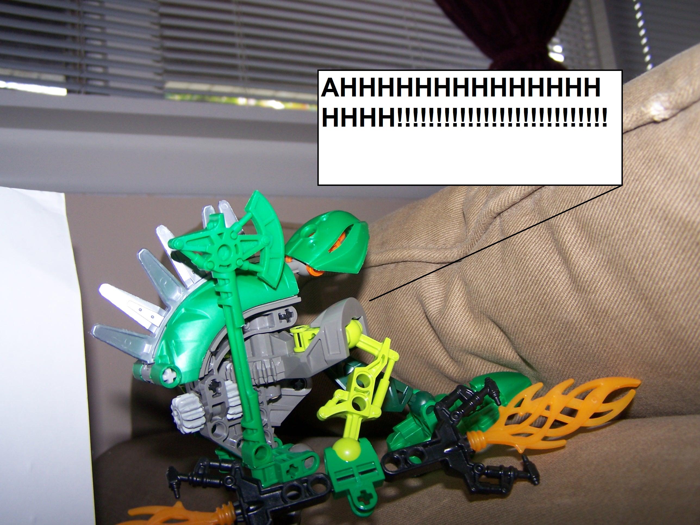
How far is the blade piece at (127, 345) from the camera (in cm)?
24.2
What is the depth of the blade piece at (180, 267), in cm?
25.8
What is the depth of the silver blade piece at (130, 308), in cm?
24.8
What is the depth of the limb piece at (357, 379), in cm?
26.2
